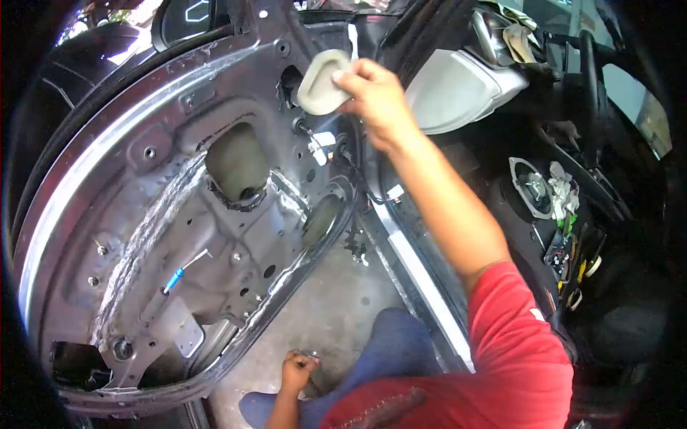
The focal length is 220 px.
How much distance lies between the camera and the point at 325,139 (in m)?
0.330

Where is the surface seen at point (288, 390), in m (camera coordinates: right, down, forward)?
(-0.158, 0.480, 0.454)

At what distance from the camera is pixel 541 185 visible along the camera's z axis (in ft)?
1.356

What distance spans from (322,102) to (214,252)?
26.8 centimetres

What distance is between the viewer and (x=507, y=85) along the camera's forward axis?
268 millimetres

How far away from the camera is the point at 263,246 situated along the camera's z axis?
0.421 meters

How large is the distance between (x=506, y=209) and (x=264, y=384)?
1.217m

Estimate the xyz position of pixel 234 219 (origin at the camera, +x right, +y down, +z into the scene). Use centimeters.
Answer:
(-17.4, 0.3, 31.4)

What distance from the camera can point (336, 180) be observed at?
54.2cm

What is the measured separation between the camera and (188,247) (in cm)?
24.2

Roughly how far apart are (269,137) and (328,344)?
2.978 ft

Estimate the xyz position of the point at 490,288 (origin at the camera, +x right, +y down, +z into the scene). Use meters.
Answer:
(0.200, 0.098, 0.245)

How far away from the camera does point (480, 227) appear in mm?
279

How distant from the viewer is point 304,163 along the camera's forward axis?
0.387m

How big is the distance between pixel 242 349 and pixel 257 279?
282 millimetres

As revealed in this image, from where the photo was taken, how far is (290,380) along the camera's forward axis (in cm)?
48.1
